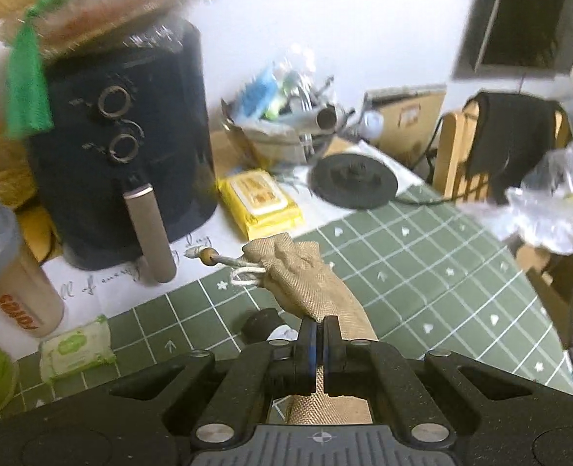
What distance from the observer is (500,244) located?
0.54 meters

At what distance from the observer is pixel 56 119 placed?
30.0 centimetres

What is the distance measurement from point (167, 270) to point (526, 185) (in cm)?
70.6

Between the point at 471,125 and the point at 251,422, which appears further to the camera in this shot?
the point at 471,125

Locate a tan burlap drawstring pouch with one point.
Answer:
[309,280]

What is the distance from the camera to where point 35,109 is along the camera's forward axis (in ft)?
0.71

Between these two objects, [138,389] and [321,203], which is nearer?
[138,389]

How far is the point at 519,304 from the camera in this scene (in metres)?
0.45

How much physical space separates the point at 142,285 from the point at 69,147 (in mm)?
209

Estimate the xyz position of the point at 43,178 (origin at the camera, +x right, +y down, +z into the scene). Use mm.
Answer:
(-282, -64, 348)

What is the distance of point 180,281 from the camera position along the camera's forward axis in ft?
1.53

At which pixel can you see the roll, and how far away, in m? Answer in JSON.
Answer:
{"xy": [263, 325], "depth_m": 0.393}

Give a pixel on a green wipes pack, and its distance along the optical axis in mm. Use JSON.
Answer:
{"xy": [78, 348], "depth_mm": 365}

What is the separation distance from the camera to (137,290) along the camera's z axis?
0.45 m

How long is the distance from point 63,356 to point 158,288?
0.16 meters

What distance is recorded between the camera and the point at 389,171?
2.072 feet

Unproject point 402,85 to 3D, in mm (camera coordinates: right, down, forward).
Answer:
(354, -465, 1027)

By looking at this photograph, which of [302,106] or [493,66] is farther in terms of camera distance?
[493,66]

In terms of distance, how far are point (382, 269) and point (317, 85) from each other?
1.202 ft

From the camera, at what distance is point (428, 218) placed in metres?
0.57
